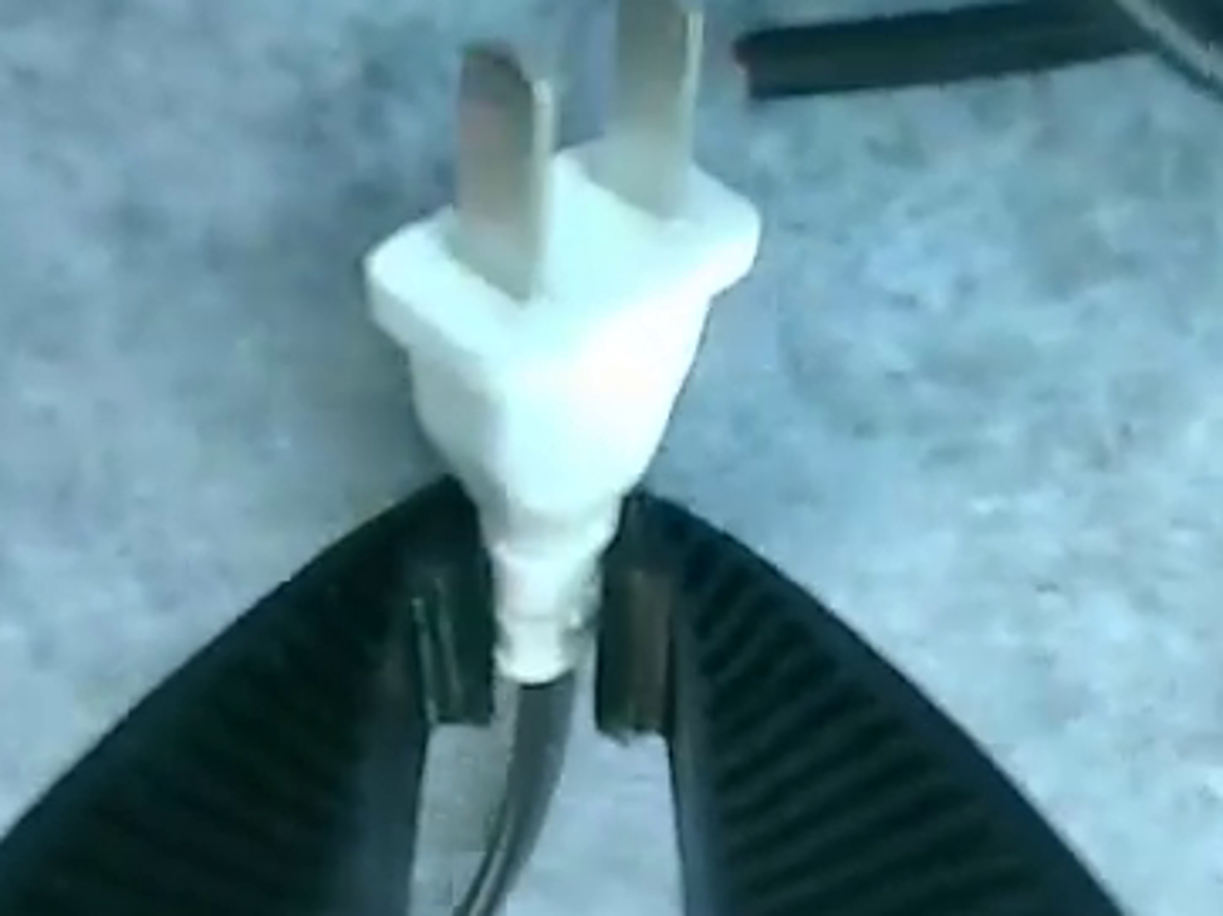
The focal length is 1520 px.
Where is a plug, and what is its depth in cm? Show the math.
Position in the image: (542, 305)
Edges: (381, 243), (688, 376)
Span in the image = √((688 − 381)² + (376 − 243)²) = 335 px
Physical span ≈ 2.1 cm
Depth = focal length × physical span ÷ span in the image = 1520 × 2.1 ÷ 335 = 9.5 cm
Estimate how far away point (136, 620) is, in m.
0.128
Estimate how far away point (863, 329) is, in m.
0.107
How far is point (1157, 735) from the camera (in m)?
0.121
